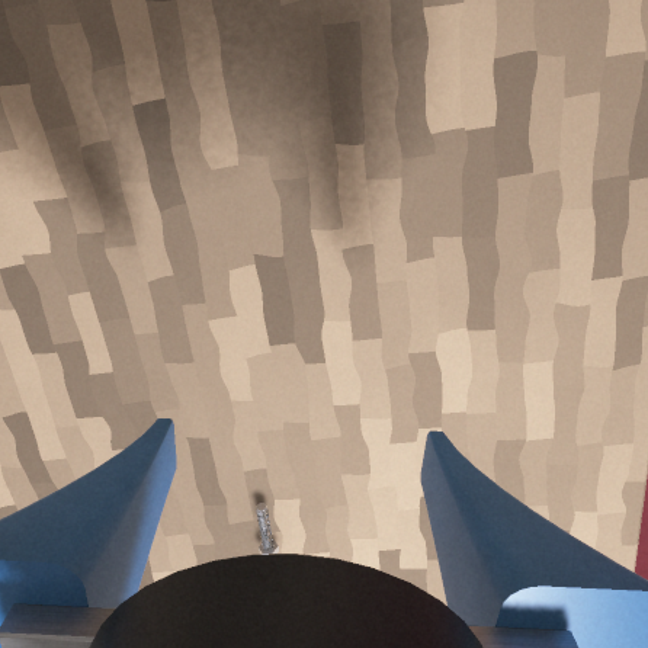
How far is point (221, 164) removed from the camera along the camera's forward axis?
0.17 meters

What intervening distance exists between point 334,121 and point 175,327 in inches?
3.71

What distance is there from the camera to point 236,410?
21.2 centimetres

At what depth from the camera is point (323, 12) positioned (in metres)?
0.16

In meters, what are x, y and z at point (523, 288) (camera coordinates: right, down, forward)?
(0.071, -0.013, 0.191)

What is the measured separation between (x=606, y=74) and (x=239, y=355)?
15.3cm

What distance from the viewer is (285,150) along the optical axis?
17.3 cm

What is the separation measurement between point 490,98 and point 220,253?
0.335 feet

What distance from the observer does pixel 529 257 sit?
0.613ft

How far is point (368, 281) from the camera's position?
19.1cm

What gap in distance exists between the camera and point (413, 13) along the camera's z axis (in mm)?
158

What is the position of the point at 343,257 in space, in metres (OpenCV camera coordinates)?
(0.007, -0.023, 0.187)

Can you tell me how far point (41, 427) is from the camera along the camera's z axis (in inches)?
8.54
